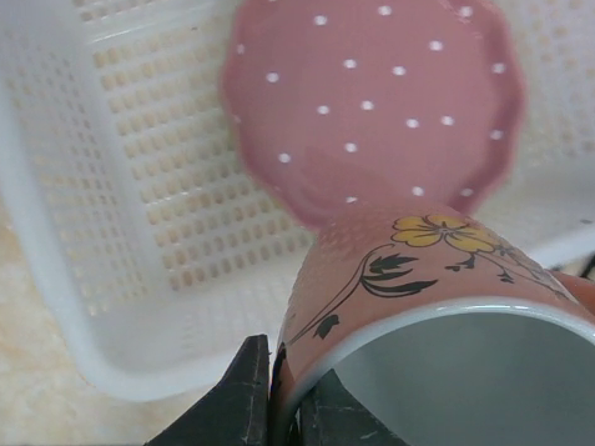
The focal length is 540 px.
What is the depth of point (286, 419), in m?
0.105
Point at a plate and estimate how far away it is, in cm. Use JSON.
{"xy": [373, 85], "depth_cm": 34.8}
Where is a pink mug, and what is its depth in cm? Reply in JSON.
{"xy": [460, 336], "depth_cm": 16.3}
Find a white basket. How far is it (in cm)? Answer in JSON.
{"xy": [164, 247], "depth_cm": 37.5}
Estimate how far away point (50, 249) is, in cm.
27.4
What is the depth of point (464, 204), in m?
0.346
